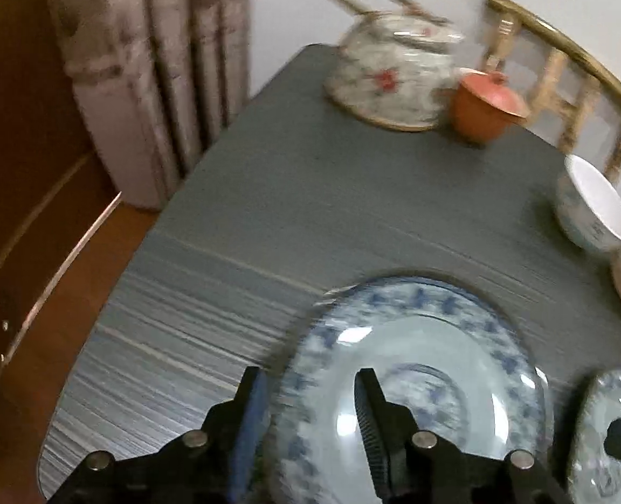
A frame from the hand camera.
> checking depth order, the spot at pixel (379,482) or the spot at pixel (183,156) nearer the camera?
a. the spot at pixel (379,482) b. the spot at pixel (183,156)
a.
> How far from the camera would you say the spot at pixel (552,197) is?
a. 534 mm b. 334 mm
b.
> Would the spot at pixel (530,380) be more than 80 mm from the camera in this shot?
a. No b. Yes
b.
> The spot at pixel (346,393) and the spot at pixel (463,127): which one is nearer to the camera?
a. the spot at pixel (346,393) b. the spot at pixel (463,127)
a.
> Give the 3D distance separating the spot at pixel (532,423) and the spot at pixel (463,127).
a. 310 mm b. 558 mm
a.
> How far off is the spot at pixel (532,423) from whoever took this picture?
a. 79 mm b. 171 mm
b.
